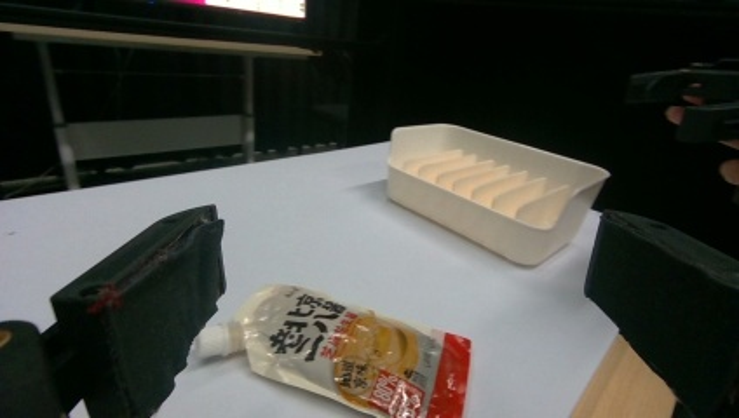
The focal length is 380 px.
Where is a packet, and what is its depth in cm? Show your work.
Position in the image: (384, 364)
Edge pixels: (234, 319), (465, 391)
Size in the image = √((465 - 234)² + (391 - 319)²) = 242 px
Actual size ≈ 16.0 cm
Depth = focal length × actual size / size in the image = 380 × 16.0 / 242 = 25.1 cm
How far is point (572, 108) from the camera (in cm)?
81.5
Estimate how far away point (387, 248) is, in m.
0.40
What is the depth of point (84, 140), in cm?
148.5
